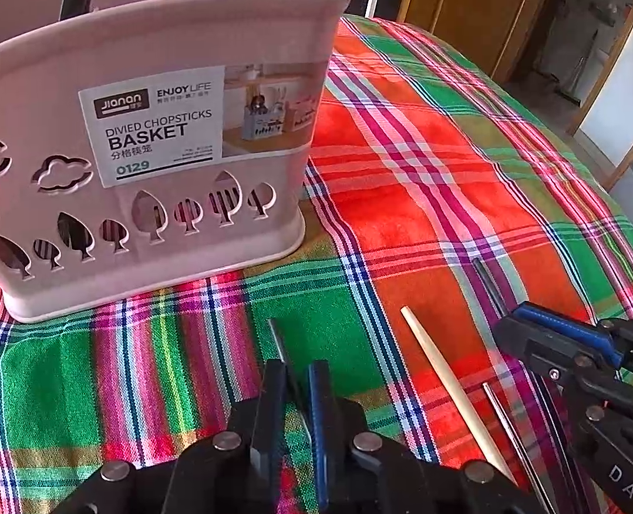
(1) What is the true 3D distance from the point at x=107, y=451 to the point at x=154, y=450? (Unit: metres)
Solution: The distance is about 0.018 metres.
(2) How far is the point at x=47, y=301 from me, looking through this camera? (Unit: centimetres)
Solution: Approximately 11.6 centimetres.
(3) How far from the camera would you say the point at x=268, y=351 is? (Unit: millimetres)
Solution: The depth is 129 millimetres.
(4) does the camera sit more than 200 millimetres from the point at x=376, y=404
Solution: No
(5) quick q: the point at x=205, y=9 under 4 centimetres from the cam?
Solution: No
